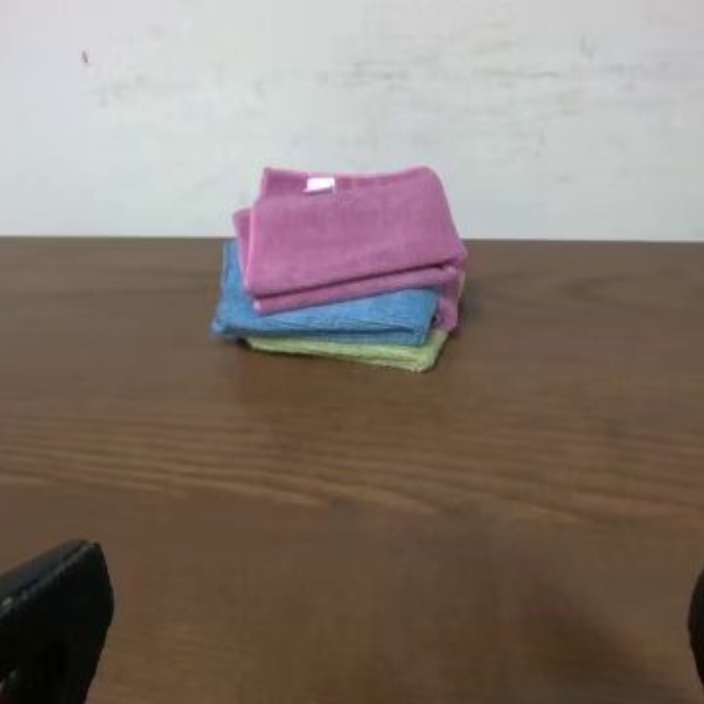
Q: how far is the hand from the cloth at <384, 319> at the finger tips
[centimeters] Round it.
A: 32 cm
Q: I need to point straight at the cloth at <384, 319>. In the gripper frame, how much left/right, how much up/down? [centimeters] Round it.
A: 1 cm to the left / 9 cm down
